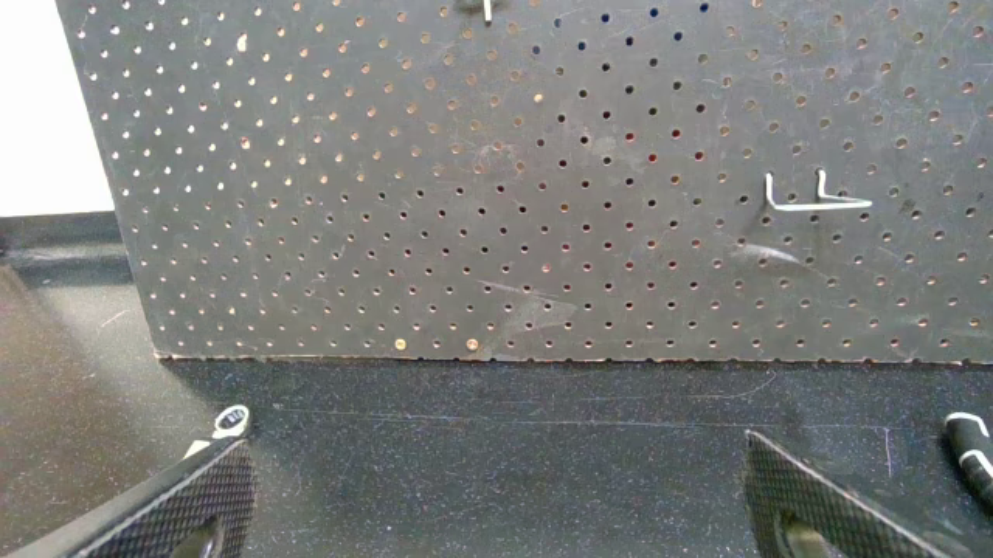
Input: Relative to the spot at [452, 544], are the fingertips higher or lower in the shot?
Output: Higher.
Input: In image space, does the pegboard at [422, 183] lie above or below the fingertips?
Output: Above.
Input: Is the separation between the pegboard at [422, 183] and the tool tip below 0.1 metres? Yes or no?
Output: No.
